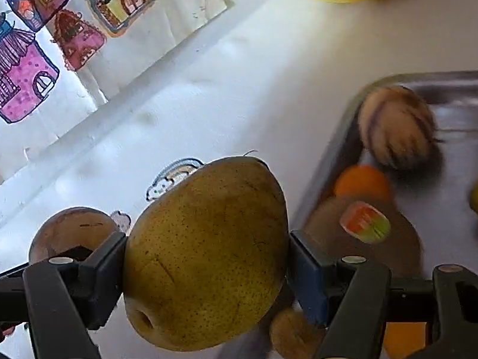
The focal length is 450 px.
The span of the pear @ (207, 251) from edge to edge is 1.8in.
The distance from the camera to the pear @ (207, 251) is 4.4in.
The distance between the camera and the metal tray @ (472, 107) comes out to 10.3in.
